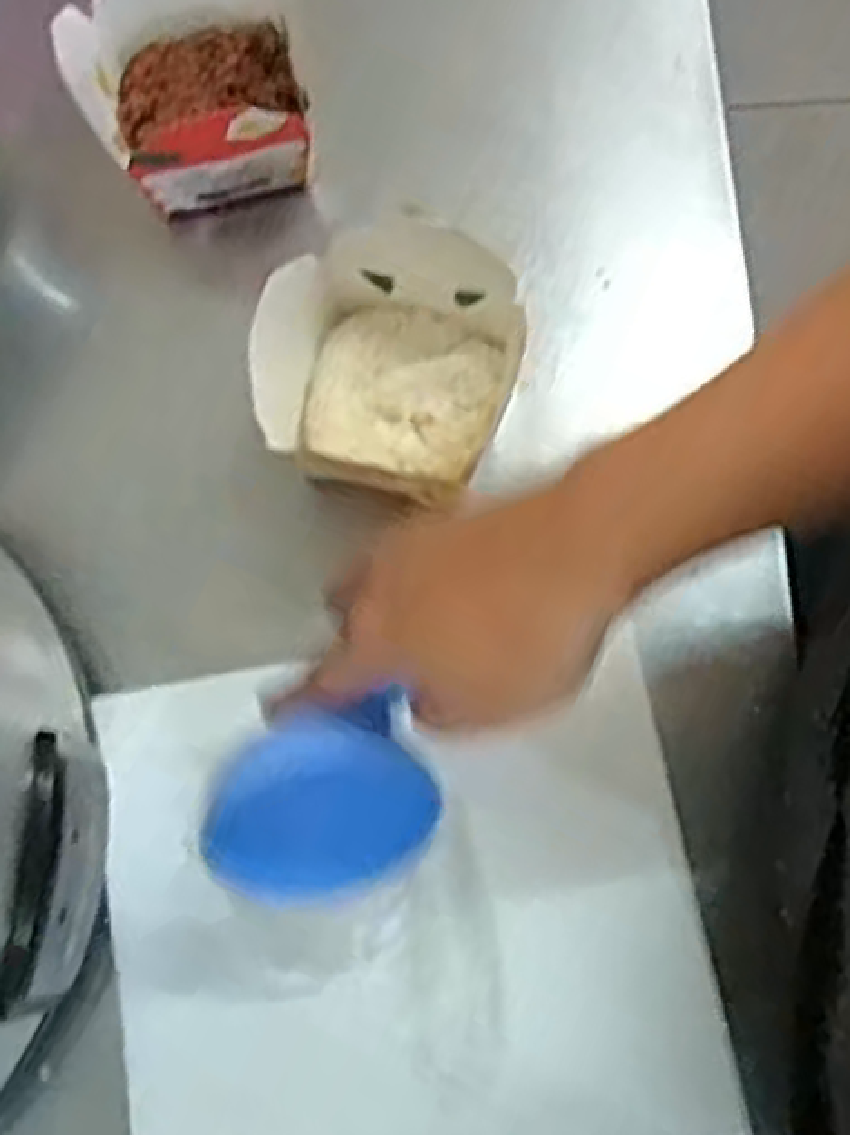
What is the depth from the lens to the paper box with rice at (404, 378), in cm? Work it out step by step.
Opposite edges: (396, 211), (398, 500)
Physical span across the line of sight ≈ 15.2 cm
Span in pixels = √((398 − 396)² + (500 − 211)²) = 289 px
Focal length ≈ 1330 px
Distance = focal length × physical span / span in pixels = 1330 × 15.2 / 289 = 70.0 cm
